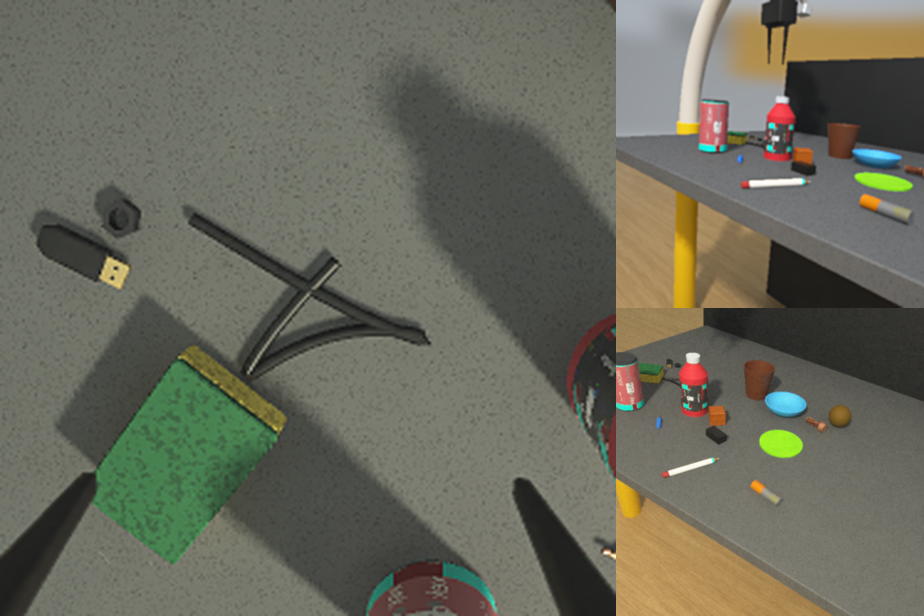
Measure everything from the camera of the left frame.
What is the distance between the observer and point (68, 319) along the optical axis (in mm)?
380

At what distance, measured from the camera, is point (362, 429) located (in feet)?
1.213

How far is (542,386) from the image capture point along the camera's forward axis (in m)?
0.354

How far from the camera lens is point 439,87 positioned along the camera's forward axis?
1.100 ft

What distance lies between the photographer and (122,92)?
1.164ft

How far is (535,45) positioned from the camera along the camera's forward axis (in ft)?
1.068

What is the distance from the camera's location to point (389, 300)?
14.02 inches

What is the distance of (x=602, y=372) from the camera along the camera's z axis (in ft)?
0.981
